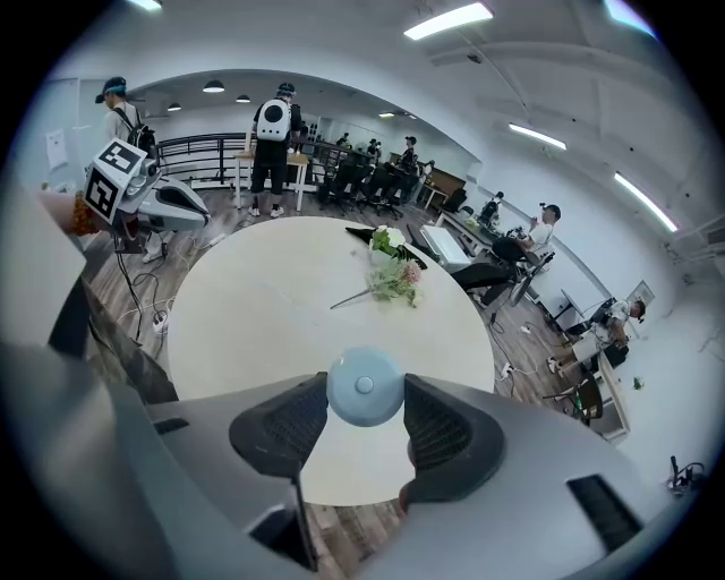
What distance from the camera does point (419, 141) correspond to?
428.6cm

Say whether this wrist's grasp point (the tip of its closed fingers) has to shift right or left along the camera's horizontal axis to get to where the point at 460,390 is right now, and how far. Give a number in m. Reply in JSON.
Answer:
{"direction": "right", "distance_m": 0.060}

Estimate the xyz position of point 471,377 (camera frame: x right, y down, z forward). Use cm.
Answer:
(29.1, 23.4, 39.9)

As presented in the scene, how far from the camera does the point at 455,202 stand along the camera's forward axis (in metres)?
4.552

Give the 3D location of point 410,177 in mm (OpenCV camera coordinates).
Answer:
(791, -2037, 2645)

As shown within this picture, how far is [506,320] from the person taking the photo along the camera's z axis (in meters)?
2.155

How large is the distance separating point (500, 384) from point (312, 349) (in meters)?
1.947

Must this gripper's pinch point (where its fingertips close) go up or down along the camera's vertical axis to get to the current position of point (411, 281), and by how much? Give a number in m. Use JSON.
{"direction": "up", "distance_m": 0.087}

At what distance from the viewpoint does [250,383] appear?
9.99 inches

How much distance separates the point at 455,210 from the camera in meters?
4.664

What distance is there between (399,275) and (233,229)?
2161 mm

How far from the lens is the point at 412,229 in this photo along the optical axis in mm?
1134

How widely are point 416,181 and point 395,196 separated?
0.478 m

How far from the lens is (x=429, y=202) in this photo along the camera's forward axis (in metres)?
5.249

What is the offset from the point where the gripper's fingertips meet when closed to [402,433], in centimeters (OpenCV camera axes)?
(7.7, 21.4, 16.1)

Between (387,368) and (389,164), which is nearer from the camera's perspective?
(387,368)

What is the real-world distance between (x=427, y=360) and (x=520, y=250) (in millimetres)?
758

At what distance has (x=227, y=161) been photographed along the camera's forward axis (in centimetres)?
203.4

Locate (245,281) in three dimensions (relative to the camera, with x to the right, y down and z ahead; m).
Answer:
(-0.320, -0.029, 0.401)

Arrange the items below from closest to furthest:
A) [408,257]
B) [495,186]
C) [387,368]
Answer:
[387,368] → [408,257] → [495,186]

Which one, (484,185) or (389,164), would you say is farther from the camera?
(484,185)

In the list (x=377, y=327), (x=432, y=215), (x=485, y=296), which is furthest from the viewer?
(x=432, y=215)

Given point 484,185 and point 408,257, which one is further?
point 484,185

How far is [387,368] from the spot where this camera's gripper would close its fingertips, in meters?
0.022

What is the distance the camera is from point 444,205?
15.896 ft

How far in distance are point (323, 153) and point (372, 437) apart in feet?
15.347

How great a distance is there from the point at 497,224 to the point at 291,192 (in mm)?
4976
